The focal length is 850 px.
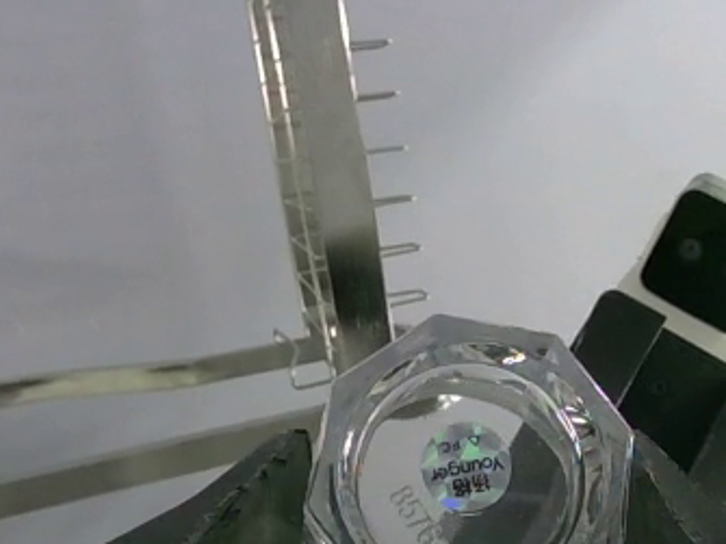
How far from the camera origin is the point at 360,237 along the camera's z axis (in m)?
0.47

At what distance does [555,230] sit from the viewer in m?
0.87

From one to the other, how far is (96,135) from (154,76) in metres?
0.07

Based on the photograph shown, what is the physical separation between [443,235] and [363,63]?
17.8 centimetres

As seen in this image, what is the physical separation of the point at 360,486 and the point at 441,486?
12 mm

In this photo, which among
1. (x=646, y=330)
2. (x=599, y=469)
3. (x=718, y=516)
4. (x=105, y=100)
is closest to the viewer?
(x=718, y=516)

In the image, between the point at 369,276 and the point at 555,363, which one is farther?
the point at 369,276

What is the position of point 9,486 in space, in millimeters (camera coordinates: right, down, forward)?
(-179, 111, 457)

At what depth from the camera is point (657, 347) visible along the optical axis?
256 mm

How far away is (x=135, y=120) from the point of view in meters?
0.81

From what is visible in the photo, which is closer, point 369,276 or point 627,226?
point 369,276

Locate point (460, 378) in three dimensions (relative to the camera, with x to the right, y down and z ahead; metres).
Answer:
(0.015, 0.016, 0.130)

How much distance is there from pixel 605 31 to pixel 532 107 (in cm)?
11.2

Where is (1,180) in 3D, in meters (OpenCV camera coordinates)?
(-0.307, -0.076, 0.794)

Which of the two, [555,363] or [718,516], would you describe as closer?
[718,516]

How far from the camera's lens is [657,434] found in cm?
24.2

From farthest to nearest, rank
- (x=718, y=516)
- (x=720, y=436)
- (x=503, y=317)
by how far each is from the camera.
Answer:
(x=503, y=317)
(x=720, y=436)
(x=718, y=516)

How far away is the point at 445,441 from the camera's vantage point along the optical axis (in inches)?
4.94

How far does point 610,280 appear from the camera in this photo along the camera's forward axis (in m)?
0.88

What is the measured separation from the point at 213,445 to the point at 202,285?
0.37m

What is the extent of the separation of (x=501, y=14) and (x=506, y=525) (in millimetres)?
784

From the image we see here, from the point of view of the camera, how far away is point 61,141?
799 mm

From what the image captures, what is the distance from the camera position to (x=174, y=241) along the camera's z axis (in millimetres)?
822
